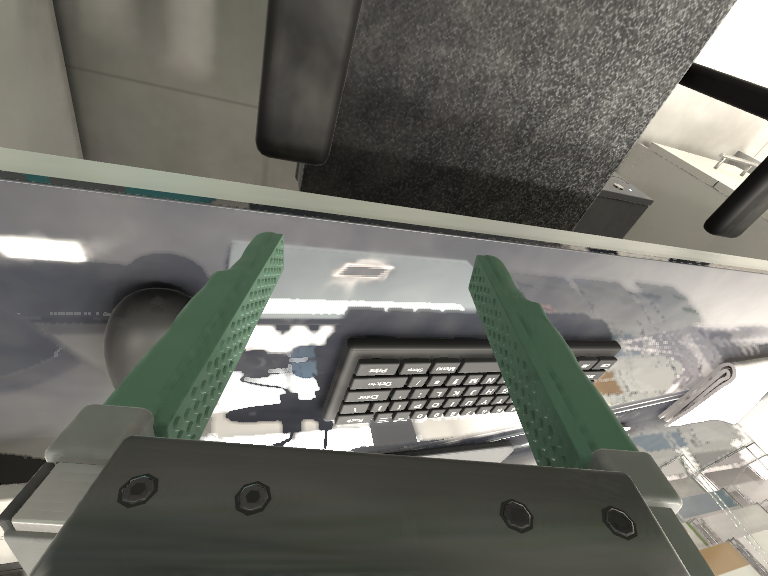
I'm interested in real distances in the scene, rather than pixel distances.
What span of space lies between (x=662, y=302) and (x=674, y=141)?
1154 mm

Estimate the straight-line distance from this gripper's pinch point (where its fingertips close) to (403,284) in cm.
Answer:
11.5

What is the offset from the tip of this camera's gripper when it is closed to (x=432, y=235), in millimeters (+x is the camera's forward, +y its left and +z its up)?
(89, -34, 23)

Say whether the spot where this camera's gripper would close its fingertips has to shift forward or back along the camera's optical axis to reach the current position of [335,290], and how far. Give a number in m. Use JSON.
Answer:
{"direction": "forward", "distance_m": 0.102}

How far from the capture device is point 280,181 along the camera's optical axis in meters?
1.01

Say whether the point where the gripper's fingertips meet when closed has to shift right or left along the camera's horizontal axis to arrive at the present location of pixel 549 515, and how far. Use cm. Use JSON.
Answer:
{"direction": "right", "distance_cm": 2.6}

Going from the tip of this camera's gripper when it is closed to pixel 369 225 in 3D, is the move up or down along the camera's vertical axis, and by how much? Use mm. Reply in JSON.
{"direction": "up", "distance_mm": 27}

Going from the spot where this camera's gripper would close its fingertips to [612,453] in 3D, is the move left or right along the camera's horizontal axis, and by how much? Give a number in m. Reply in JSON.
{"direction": "right", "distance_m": 0.048}

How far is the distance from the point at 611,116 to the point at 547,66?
0.14 meters

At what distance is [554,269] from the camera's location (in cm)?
31.1

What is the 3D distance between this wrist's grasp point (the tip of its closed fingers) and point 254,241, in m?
0.05

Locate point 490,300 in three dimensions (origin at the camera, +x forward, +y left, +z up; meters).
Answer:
(0.142, -0.039, -0.005)

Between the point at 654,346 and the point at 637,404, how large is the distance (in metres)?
0.17

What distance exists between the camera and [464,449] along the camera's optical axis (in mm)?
510

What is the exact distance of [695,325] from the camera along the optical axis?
43.9 centimetres

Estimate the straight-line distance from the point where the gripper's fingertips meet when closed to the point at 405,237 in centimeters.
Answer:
8.9

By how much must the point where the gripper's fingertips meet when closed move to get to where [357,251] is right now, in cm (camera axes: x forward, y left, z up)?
(8.3, 1.5, 1.2)

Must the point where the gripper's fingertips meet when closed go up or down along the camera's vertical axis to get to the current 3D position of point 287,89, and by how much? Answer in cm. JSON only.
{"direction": "up", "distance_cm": 11.9}

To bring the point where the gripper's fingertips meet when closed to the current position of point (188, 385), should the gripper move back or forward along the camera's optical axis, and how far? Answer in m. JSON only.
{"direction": "back", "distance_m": 0.084}

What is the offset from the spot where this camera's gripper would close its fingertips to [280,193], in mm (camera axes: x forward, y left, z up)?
(71, 62, 47)
